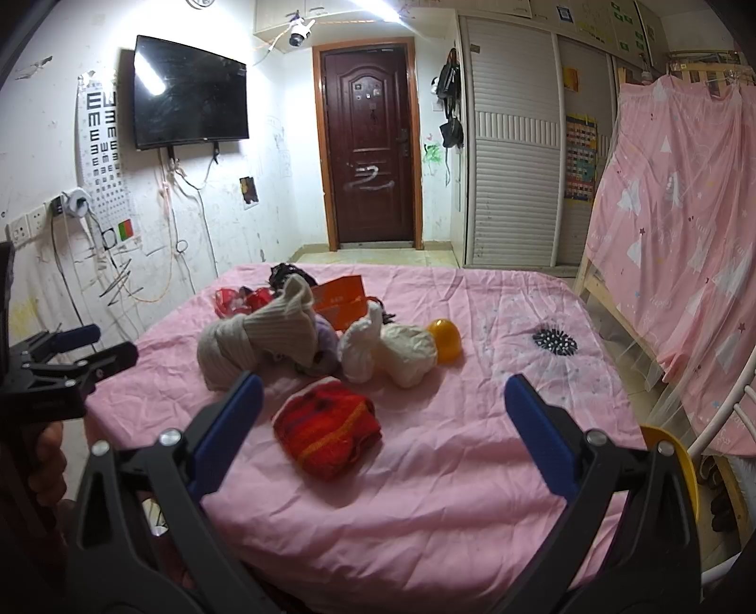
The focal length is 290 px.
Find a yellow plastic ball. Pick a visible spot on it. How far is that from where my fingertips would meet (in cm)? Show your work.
Where the fingertips would meet: at (385, 378), depth ~ 12.9 cm
Yellow plastic ball: at (447, 337), depth ~ 26.4 cm
Ahead = object depth - fingertip depth = 26.4 - 12.9 = 13.5 cm
Right of the fingertips ~ 5.9 cm
Down from the fingertips ~ 0.1 cm
Straight-line distance = sqrt(ahead**2 + right**2 + down**2) = sqrt(13.5**2 + 5.9**2 + 0.1**2) = 14.7 cm
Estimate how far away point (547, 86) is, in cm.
141.0
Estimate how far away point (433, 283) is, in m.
0.392
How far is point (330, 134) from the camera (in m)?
2.354
